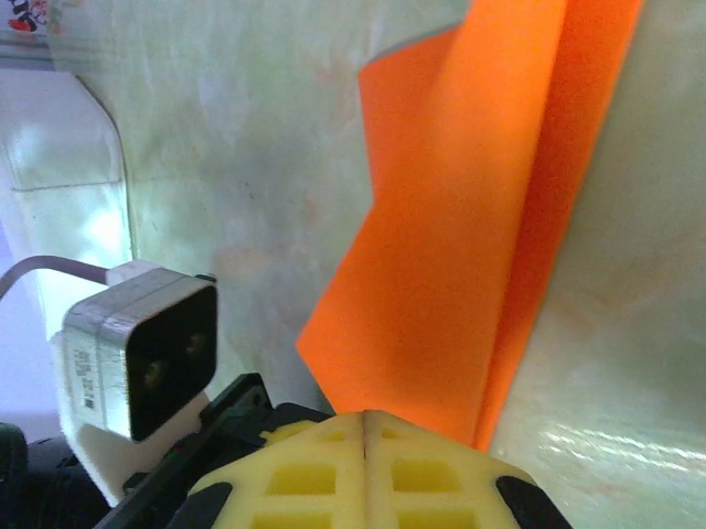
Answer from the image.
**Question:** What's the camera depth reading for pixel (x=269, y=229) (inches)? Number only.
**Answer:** 8.0

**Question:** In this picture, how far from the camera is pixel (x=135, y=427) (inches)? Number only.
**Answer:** 4.9

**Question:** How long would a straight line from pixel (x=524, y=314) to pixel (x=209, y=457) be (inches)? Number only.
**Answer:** 4.8

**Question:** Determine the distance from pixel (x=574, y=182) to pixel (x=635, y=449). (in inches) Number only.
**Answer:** 2.4

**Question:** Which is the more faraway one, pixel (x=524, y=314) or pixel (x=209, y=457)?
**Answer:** pixel (x=209, y=457)

